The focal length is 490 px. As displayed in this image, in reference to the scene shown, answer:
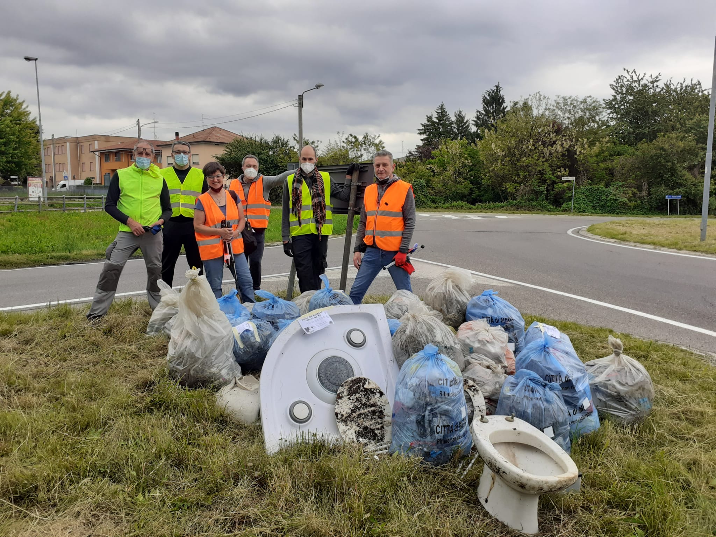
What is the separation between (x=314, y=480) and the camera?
7.71ft

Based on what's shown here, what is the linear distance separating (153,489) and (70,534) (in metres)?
0.36

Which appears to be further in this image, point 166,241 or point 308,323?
point 166,241

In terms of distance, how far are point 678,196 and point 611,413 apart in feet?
119

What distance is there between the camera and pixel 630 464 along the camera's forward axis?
2561 mm

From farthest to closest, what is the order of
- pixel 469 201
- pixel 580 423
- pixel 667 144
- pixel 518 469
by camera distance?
pixel 469 201 → pixel 667 144 → pixel 580 423 → pixel 518 469

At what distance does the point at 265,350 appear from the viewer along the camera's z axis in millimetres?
3760

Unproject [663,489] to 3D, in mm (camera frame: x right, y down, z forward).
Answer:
(1435, 1039, 2305)

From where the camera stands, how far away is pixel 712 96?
1290cm

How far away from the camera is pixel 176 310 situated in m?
4.55

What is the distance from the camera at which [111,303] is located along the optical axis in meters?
5.20

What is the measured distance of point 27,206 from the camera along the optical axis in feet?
71.3

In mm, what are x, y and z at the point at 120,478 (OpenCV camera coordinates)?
(-1155, 1022, 2385)

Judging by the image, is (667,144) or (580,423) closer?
(580,423)

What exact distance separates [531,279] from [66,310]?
23.2ft

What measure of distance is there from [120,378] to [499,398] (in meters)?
2.64

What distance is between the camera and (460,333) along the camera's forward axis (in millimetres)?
3645

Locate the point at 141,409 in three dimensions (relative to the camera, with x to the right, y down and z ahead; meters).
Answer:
(-1.37, 0.89, 3.11)

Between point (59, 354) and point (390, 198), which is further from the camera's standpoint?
point (390, 198)

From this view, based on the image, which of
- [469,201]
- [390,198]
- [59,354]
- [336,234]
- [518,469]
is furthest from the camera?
[469,201]

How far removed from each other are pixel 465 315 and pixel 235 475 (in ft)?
8.15

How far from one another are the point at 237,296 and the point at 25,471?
2334mm

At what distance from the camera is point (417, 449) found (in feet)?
8.41
